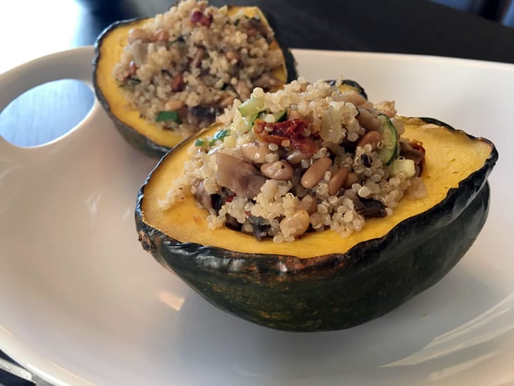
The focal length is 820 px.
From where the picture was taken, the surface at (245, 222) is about 297 mm away.
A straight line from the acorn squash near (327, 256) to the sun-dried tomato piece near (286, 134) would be 48 mm long.
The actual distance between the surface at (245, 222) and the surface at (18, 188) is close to 143 mm.
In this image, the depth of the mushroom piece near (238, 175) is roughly 297 mm.
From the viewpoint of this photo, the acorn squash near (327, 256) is 276 mm away.
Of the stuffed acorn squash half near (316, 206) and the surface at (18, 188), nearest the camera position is the stuffed acorn squash half near (316, 206).
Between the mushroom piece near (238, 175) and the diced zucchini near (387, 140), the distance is 57 mm.
